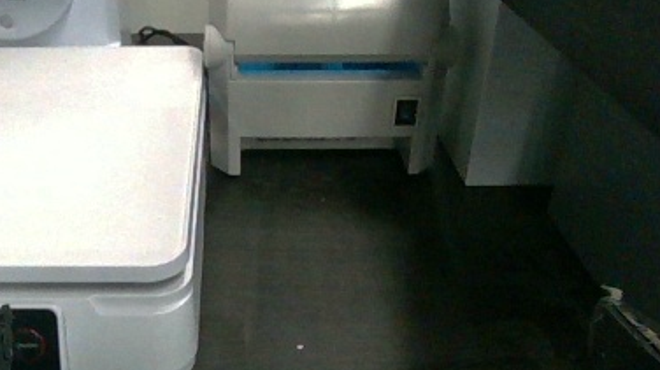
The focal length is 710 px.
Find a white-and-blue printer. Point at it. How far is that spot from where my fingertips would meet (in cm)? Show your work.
Where the fingertips would meet: at (290, 332), depth ≈ 10.1 cm
White-and-blue printer: at (329, 16), depth ≈ 50.0 cm
Forward = object depth - fingertip depth = 50.0 - 10.1 = 39.9 cm
Right of the fingertips ≈ 6.2 cm
Down from the fingertips ≈ -13.4 cm
Straight-line distance = √(forward² + right² + down²) = √(39.9² + 6.2² + (-13.4)²) = 42.5 cm
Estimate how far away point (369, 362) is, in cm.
39.3
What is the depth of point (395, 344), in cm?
40.4
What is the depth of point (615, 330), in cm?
9.0
